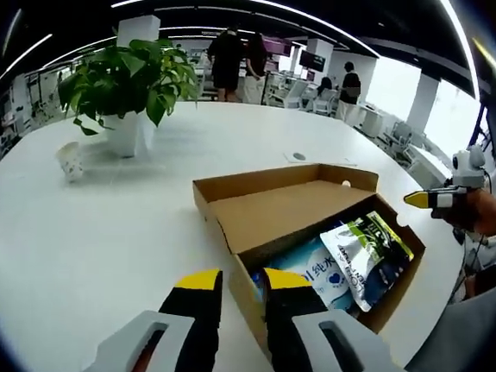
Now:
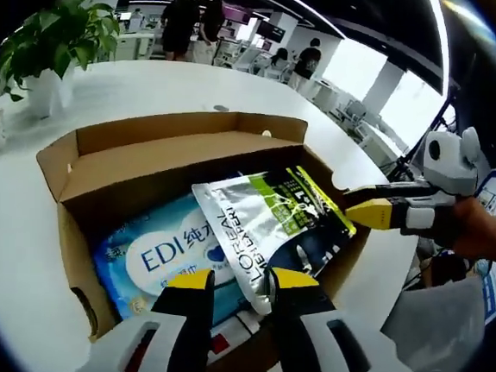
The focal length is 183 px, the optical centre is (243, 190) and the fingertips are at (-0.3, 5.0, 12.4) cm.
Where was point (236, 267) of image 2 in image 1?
[350, 285]
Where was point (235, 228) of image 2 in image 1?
[346, 260]
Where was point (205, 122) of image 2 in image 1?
[297, 175]
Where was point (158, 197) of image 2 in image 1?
[292, 243]
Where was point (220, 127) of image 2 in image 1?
[307, 177]
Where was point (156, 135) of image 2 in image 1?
[261, 187]
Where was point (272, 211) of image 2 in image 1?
[364, 247]
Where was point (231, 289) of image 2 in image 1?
[343, 299]
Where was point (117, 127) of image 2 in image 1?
[231, 181]
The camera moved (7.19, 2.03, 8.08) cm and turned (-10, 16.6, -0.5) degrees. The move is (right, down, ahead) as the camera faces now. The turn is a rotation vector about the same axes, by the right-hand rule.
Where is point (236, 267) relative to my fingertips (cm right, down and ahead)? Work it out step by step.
Match in image 1: (350, 285)
Lens distortion: too large to triangulate
Estimated depth ≈ 12.4 cm
Right of the camera ≈ -0.5 cm
Down from the camera ≈ 5.6 cm
From the fingertips = (right, down, depth) - fingertips = (-0.5, 5.6, 12.4) - (-0.3, 5.0, 12.4) = (-0.2, 0.6, 0.0) cm
Would closing now pinch that exact spot? yes
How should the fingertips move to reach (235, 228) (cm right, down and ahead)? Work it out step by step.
Match in image 1: (346, 260)
Lens distortion: too large to triangulate
Estimated depth ≈ 14.6 cm
Right of the camera = (x - centre x) * depth / focal length = (235 - 243) * 14.6 / 183 = -0.6 cm
Down from the camera = (y - centre y) * depth / focal length = (228 - 190) * 14.6 / 183 = 3.0 cm
From the fingertips = (right, down, depth) - fingertips = (-0.6, 3.0, 14.6) - (-0.3, 5.0, 12.4) = (-0.3, -2.0, 2.2) cm
Would closing now pinch that exact spot? no
